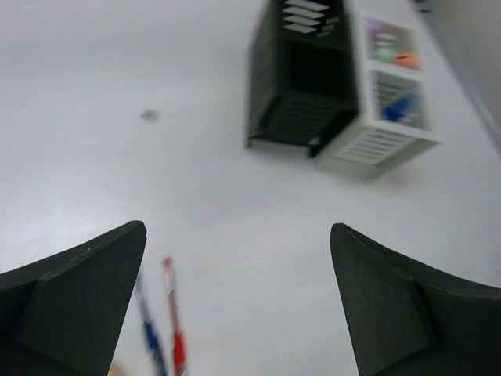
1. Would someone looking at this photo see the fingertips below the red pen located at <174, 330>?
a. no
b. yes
a.
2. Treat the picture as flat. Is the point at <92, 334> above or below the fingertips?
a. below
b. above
a.
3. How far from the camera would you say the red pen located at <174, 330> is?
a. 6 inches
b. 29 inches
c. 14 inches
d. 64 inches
c.
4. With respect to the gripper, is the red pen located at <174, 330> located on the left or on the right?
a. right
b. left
b.
